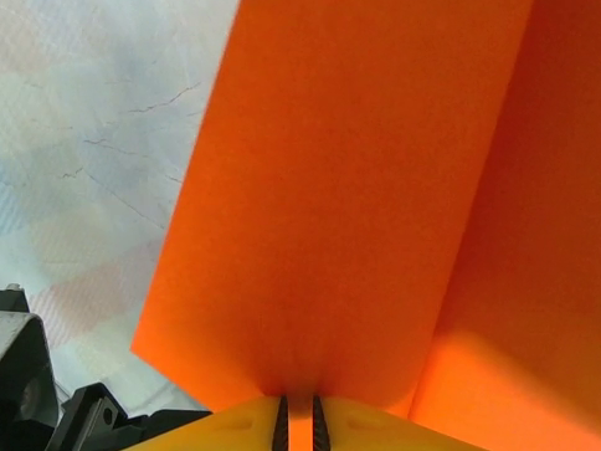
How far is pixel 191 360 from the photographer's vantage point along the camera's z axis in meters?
0.09

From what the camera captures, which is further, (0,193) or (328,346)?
(0,193)

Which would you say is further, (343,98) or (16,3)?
(16,3)

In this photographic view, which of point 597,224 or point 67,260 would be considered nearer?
point 597,224

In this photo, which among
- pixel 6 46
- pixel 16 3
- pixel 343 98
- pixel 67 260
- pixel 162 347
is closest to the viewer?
pixel 343 98

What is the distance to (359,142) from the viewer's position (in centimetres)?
7.2

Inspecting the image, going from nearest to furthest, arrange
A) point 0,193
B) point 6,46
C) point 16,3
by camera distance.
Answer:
point 16,3, point 6,46, point 0,193

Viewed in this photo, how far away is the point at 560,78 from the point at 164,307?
74mm

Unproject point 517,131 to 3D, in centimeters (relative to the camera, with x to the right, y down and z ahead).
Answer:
(3.4, -1.5, 7.7)

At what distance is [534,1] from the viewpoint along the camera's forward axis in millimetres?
69

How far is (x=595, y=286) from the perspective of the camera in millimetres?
78

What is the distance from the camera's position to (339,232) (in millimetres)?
77

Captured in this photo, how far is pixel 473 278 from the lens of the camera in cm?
9.3

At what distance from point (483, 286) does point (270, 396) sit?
0.146 feet

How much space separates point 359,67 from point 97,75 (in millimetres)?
127

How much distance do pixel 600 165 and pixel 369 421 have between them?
0.169 ft

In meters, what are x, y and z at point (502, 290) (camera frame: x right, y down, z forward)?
(0.037, 0.012, 0.089)

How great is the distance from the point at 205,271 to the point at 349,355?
29 millimetres

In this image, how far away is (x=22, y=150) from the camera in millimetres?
251

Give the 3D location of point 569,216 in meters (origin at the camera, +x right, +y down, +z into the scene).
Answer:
(0.042, -0.001, 0.076)

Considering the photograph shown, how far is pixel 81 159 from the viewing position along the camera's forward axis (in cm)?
20.2

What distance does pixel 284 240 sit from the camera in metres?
0.08

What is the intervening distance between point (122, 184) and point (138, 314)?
0.07 meters
